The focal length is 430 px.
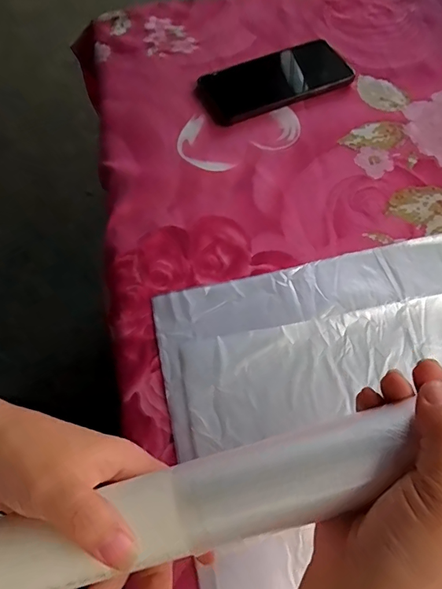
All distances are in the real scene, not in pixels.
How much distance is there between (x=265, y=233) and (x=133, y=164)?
151 mm

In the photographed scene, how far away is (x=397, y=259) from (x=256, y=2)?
38.0cm

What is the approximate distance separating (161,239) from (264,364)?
0.482ft

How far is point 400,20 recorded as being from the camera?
0.521 metres

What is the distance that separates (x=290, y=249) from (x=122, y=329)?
16.1 centimetres

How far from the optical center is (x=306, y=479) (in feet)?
0.638

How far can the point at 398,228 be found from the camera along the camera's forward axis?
0.392m

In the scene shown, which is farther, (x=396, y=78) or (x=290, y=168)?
(x=396, y=78)

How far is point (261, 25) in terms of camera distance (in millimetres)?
516

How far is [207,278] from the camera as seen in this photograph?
14.77 inches

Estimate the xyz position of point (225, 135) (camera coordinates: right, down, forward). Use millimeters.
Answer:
(5, -163, 445)

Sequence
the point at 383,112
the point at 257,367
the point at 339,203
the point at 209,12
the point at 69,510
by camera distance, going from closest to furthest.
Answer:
1. the point at 69,510
2. the point at 257,367
3. the point at 339,203
4. the point at 383,112
5. the point at 209,12

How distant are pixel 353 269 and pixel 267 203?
0.100 meters

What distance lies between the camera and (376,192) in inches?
16.18

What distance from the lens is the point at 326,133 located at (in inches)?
17.36

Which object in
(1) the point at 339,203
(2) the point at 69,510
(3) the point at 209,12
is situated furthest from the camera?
(3) the point at 209,12

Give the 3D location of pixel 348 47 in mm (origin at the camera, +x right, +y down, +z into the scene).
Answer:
(147, -284, 498)

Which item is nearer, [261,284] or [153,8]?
[261,284]

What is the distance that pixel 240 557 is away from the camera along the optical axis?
0.914 ft

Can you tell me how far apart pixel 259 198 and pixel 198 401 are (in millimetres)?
198

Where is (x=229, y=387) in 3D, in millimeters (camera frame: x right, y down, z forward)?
(7, 71, 329)

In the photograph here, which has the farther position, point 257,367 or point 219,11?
point 219,11

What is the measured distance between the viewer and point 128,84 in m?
0.468
